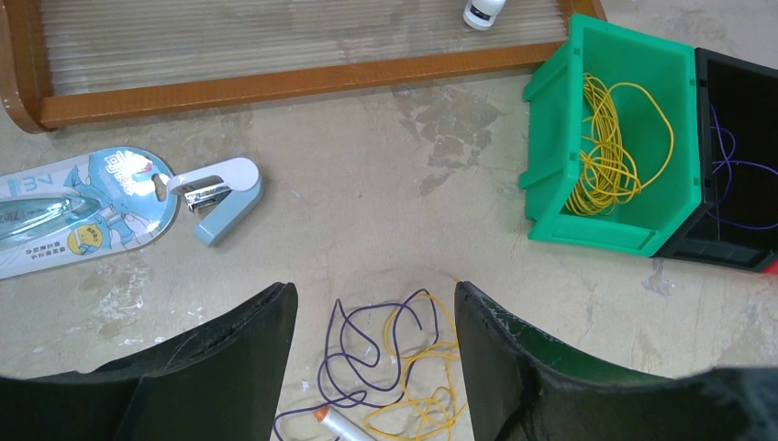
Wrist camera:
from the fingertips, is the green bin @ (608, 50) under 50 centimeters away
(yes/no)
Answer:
yes
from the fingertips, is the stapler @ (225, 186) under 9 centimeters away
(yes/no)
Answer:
no
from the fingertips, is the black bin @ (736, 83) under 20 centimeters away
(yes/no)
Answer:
no
